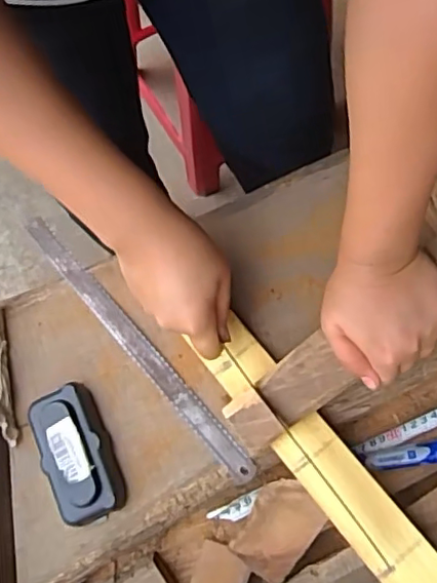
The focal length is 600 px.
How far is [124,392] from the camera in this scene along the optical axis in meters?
0.53

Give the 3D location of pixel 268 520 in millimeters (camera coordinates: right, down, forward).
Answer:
(42, 187, 506)

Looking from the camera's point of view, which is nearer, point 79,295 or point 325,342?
point 325,342

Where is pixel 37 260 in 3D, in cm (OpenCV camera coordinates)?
(-36.4, -6.6, 125.1)

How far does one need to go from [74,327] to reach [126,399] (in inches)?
3.13

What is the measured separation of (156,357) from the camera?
1.735ft

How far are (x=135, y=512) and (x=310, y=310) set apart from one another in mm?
219

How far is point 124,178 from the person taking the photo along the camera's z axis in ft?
1.37

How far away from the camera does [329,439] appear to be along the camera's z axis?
48.8 centimetres

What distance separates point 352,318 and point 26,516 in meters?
0.30

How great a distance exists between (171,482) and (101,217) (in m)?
0.22

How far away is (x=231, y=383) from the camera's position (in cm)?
50.8

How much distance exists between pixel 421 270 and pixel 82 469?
11.81 inches

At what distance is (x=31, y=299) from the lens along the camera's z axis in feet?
1.83

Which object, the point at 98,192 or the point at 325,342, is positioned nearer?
the point at 98,192

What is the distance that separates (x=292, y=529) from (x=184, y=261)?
243 mm

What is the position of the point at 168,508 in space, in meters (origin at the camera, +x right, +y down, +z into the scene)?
(-0.038, 0.172, 0.499)

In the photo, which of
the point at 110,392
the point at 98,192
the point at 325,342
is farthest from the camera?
the point at 110,392

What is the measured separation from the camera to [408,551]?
460mm

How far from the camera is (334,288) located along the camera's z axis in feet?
1.49

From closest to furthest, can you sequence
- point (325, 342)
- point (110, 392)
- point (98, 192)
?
point (98, 192) → point (325, 342) → point (110, 392)

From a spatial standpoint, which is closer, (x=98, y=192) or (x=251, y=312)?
(x=98, y=192)

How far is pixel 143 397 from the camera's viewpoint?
527 mm
